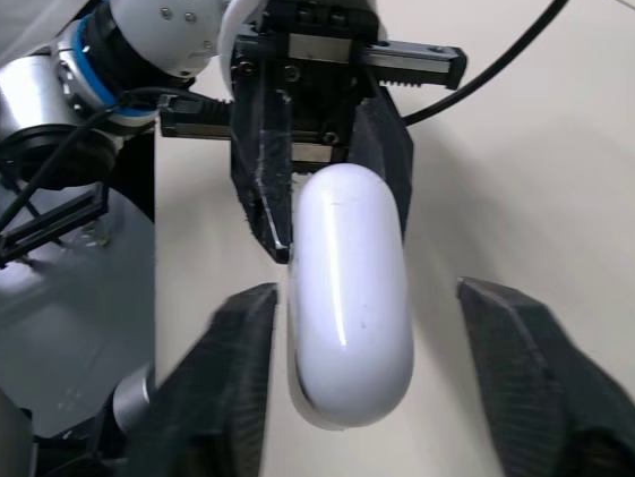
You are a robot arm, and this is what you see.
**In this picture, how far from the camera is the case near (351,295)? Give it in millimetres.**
76 millimetres.

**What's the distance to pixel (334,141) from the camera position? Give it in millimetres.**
157 millimetres.

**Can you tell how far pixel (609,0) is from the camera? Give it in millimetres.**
317 millimetres.

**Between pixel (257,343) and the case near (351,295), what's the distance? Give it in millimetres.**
18 millimetres.

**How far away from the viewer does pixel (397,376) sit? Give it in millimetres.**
78 millimetres.

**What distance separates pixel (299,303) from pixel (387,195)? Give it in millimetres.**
29 millimetres.

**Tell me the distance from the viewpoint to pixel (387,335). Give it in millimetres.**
77 millimetres.

